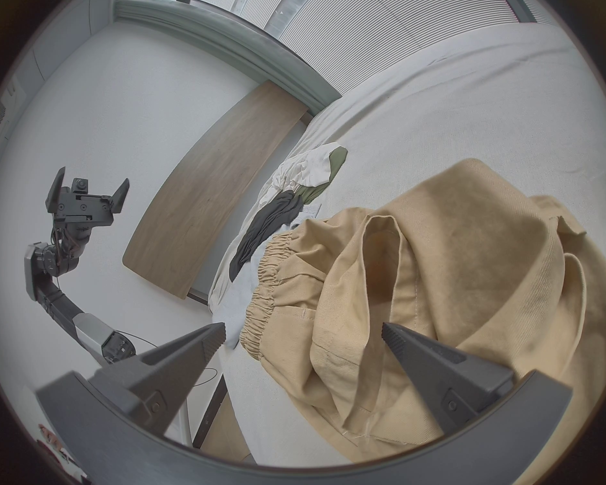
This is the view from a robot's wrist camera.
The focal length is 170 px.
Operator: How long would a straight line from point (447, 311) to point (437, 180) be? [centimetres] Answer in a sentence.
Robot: Point (447, 311) and point (437, 180) sit about 7.2 centimetres from each other.
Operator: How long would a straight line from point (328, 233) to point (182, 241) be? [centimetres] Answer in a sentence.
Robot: Point (328, 233) and point (182, 241) sit about 84.5 centimetres from each other.
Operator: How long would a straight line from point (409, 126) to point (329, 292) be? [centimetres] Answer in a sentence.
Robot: Point (409, 126) and point (329, 292) sit about 32.3 centimetres from each other.
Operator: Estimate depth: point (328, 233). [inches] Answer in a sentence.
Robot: From the lens, point (328, 233) is about 6.5 inches away.
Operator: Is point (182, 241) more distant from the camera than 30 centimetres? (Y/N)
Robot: Y
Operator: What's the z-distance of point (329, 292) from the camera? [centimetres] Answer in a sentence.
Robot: The camera is separated from point (329, 292) by 11.7 centimetres.
